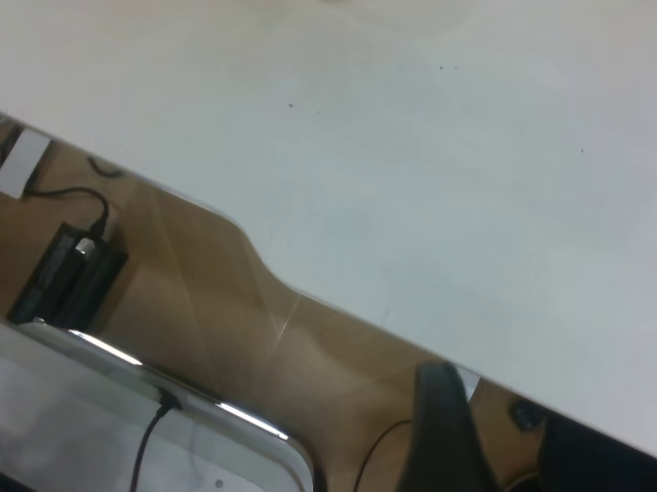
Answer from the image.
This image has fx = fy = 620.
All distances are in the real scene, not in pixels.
dist the spot at pixel <216, 331> to the spot at pixel <390, 138>: 834 millimetres.
the spot at pixel <545, 346> z distance from camera: 382 millimetres.
the spot at pixel <297, 210> / the spot at pixel <151, 154> distance: 104 millimetres.
camera range to the spot at pixel <390, 138>: 409 millimetres.
the spot at pixel <216, 331> distance from viewpoint: 1174 millimetres.
depth of the spot at pixel <297, 210>: 402 millimetres.
the spot at pixel <68, 187> range from camera: 1273 millimetres.
range to the spot at pixel <648, 246>: 390 millimetres.
